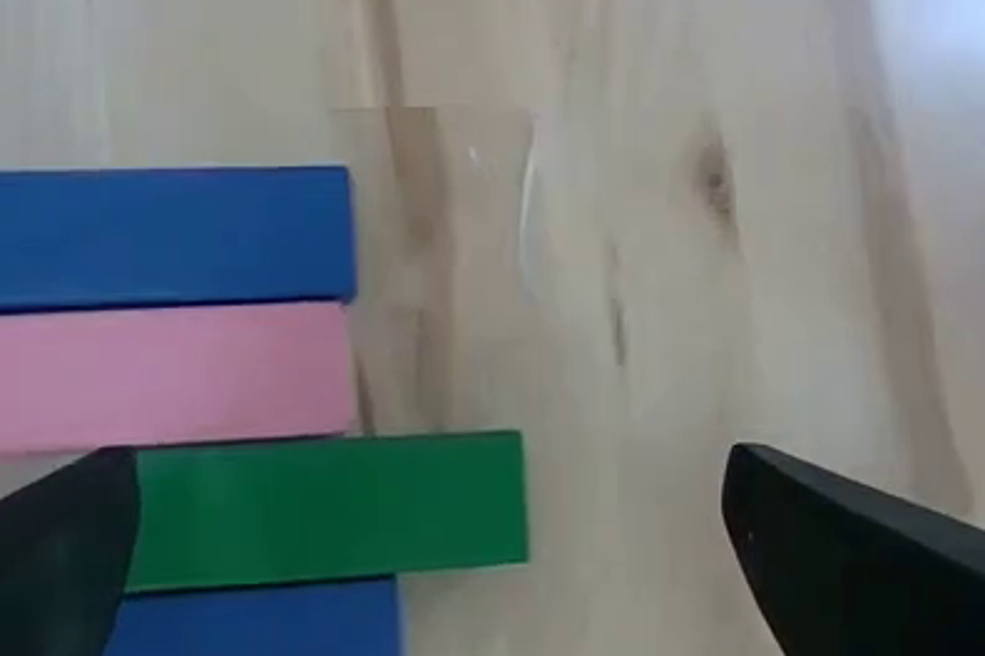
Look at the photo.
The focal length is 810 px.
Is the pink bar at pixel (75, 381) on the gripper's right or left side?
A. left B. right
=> A
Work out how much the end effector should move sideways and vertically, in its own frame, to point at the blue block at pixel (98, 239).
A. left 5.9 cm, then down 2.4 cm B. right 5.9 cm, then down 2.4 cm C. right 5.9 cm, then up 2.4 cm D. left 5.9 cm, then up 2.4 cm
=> D
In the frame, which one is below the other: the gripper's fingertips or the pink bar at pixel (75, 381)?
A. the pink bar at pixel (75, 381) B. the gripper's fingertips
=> B
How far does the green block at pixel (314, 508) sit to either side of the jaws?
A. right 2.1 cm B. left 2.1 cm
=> B
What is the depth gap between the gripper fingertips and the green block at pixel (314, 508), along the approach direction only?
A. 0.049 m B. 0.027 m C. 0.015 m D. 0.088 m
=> B
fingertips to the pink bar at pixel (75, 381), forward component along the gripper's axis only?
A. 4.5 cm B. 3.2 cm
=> B
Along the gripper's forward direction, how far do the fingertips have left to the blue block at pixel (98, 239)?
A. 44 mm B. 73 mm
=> A
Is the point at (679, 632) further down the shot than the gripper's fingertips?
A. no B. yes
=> B
